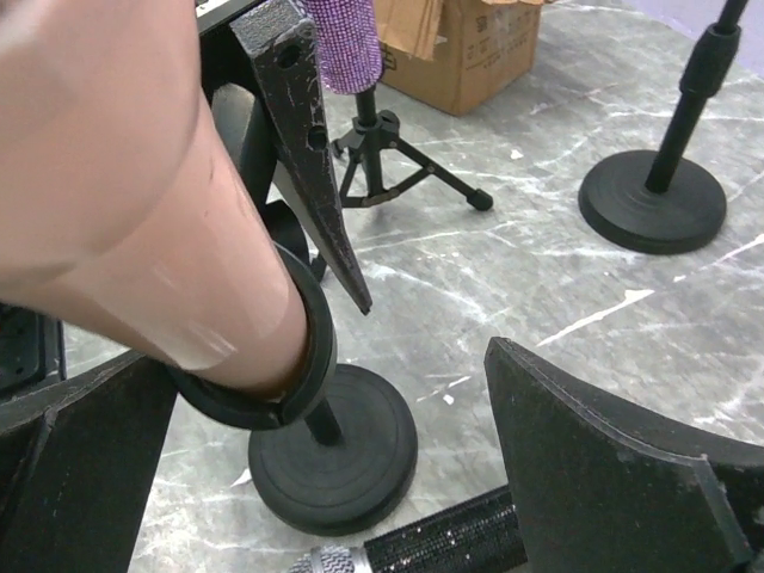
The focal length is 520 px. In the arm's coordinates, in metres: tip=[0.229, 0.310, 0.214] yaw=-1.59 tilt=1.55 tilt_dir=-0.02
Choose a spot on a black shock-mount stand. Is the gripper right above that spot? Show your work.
Black shock-mount stand: pixel (653, 196)
Where the gripper would land: (385, 529)
Error right in the image ≈ 0.227 m
Error up in the image ≈ 0.234 m
Image right, in the arm's axes = (cos(yaw), sin(yaw)) = (cos(-1.59), sin(-1.59)) = (-0.019, -1.000)
Image up, in the arm's axes = (-sin(yaw), cos(yaw)) = (1.000, -0.019)
Move = error right × image right + error up × image up = 0.227 × (-0.019, -1.000) + 0.234 × (1.000, -0.019) = (0.230, -0.231) m
Goal = tip + move = (0.229, 0.310) + (0.230, -0.231) = (0.459, 0.079) m
Length of the move = √(0.230² + (-0.231)²) = 0.326 m
Lined up (within 0.02 m)? 0.326 ≥ 0.02, so no
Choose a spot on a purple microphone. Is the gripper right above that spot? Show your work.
Purple microphone: pixel (351, 80)
Where the gripper would land: (385, 529)
Error right in the image ≈ 0.001 m
Error up in the image ≈ 0.190 m
Image right, in the arm's axes = (cos(yaw), sin(yaw)) = (cos(-1.59), sin(-1.59)) = (-0.019, -1.000)
Image up, in the arm's axes = (-sin(yaw), cos(yaw)) = (1.000, -0.019)
Move = error right × image right + error up × image up = 0.001 × (-0.019, -1.000) + 0.190 × (1.000, -0.019) = (0.190, -0.005) m
Goal = tip + move = (0.229, 0.310) + (0.190, -0.005) = (0.419, 0.305) m
Length of the move = √(0.190² + (-0.005)²) = 0.190 m
Lined up (within 0.02 m)? 0.190 ≥ 0.02, so no
